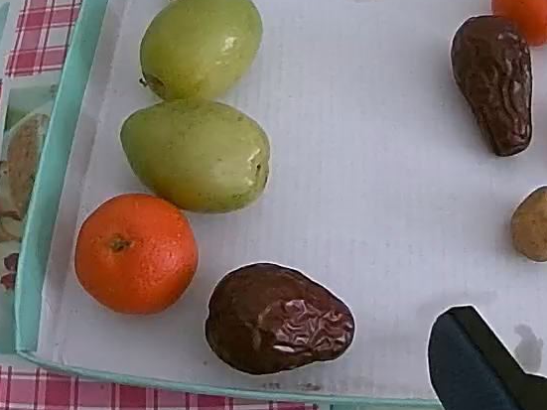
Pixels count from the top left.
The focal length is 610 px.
Operator: Tell me the width of the wrinkled dark fruit @ (x=278, y=333) in the real world.
Robot: 1.7 inches
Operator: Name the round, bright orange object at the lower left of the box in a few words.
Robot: A mandarin or similar citrus
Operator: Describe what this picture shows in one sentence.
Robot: Several fruits, including green oval ones, orange citrus and dark wrinkled dates, lie in a shallow white-bottomed box on a pink checked cloth, with a dark gripper tip at the lower right.
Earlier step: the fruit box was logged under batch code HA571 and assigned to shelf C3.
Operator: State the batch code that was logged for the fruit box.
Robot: The fruit box was logged under batch code HA571.
Operator: what depth is the wrinkled dark fruit @ (x=278, y=333) at
Robot: 6.8 inches
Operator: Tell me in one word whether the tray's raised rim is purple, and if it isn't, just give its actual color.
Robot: Teal
